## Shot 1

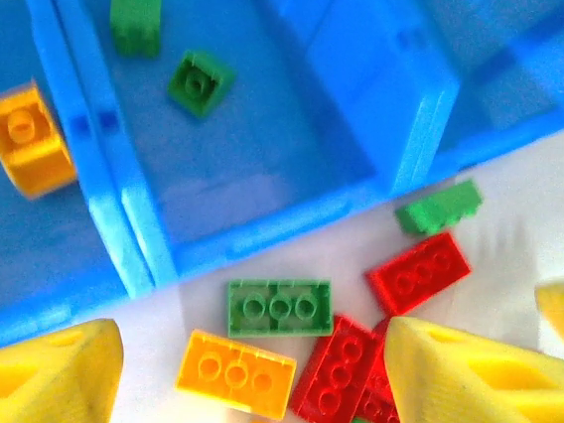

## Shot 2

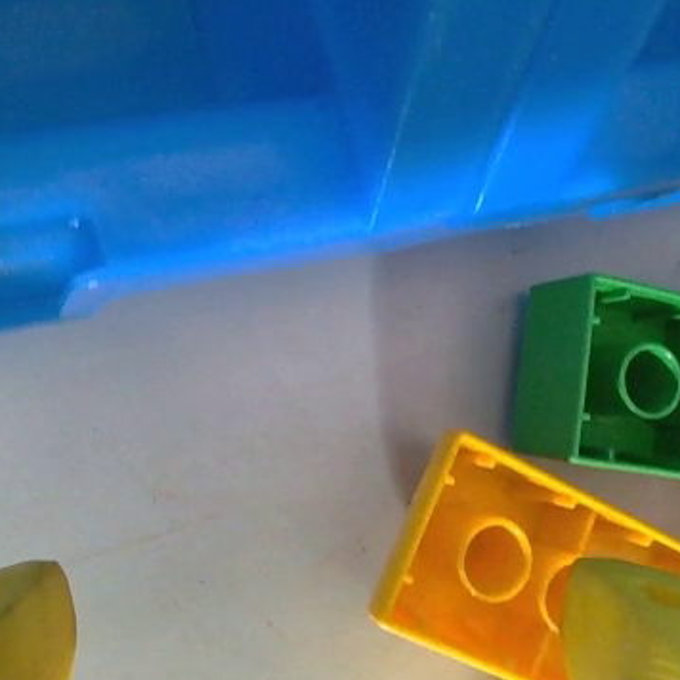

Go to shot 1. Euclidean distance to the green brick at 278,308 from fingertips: 6 inches
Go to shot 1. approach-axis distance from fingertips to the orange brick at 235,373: 3 inches
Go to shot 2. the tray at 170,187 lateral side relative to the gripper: left
